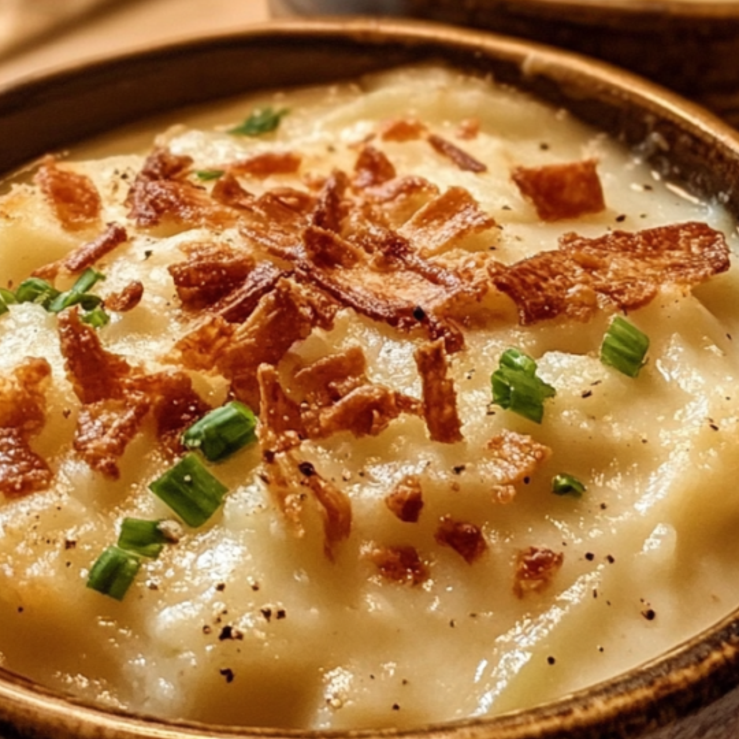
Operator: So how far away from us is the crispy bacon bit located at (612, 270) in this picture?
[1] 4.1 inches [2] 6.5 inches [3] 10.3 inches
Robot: [3] 10.3 inches
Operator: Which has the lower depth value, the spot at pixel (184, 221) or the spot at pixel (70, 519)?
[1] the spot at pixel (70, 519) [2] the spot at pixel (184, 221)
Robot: [1] the spot at pixel (70, 519)
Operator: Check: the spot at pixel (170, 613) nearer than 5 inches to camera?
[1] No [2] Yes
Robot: [1] No
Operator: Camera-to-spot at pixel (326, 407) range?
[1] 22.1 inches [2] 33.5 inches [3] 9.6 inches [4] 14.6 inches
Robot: [3] 9.6 inches
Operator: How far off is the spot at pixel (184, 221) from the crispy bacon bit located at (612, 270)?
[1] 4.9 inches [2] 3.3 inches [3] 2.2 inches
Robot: [3] 2.2 inches
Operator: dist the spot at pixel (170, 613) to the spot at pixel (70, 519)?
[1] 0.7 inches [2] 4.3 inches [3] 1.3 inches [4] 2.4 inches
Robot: [1] 0.7 inches
